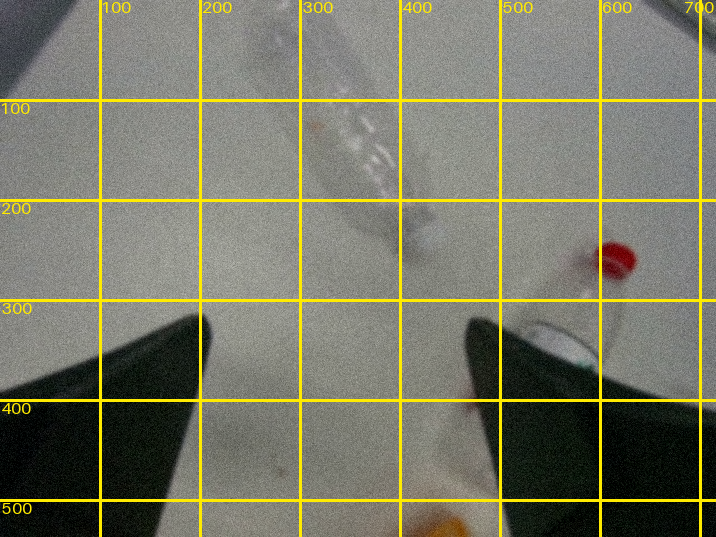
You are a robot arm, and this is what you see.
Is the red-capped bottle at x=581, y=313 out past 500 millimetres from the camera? nope
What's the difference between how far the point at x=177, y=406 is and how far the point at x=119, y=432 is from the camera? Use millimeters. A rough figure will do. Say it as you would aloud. twenty-nine millimetres
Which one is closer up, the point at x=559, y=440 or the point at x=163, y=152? the point at x=559, y=440
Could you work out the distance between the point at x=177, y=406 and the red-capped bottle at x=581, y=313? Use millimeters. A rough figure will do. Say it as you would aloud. three hundred twenty-one millimetres
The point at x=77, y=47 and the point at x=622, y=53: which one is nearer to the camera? the point at x=77, y=47
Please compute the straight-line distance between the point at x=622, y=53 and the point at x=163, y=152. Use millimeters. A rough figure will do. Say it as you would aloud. four hundred fifty-two millimetres
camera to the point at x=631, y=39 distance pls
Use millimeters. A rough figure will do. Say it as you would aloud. four hundred forty-four millimetres
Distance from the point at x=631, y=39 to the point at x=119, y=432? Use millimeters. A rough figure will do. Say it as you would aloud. five hundred fifty-nine millimetres
